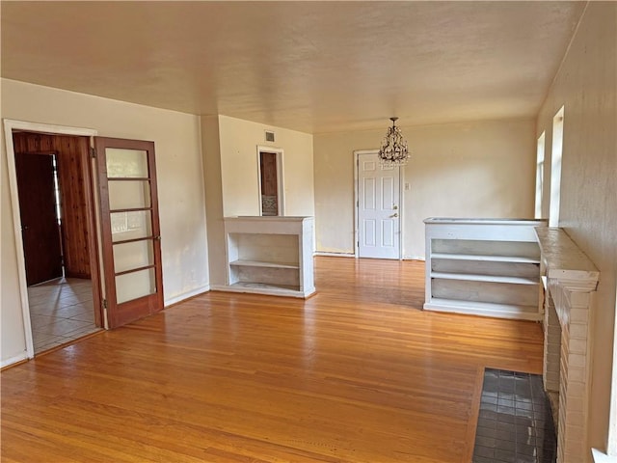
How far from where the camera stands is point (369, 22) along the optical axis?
2598mm

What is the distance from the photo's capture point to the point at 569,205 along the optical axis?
2.91 m

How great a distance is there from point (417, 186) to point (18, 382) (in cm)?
662

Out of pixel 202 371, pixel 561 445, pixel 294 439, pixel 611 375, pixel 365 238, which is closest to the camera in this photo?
pixel 611 375

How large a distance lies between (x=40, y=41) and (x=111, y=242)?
92.9 inches

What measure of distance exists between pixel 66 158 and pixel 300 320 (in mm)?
5044

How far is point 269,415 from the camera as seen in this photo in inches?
114

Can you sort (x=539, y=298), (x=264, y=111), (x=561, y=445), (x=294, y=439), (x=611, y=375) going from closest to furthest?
(x=611, y=375) < (x=561, y=445) < (x=294, y=439) < (x=539, y=298) < (x=264, y=111)

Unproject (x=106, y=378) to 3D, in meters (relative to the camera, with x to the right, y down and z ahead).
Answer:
(-1.63, 1.19, 3.50)

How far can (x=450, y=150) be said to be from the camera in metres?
7.68

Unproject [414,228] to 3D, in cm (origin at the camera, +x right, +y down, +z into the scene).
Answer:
(198, -6, 812)

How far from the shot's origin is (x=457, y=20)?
8.55 feet

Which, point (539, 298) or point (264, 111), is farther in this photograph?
point (264, 111)

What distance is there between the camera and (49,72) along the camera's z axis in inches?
140

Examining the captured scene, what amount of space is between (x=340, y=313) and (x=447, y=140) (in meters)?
4.19

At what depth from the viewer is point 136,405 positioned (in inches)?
120

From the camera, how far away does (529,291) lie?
4824 mm

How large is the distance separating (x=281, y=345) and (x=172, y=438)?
1595 millimetres

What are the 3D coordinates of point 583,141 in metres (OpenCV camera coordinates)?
(1.52, -0.50, 2.38)

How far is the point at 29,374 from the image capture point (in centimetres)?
359

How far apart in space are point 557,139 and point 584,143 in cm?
183

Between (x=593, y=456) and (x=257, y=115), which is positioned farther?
(x=257, y=115)
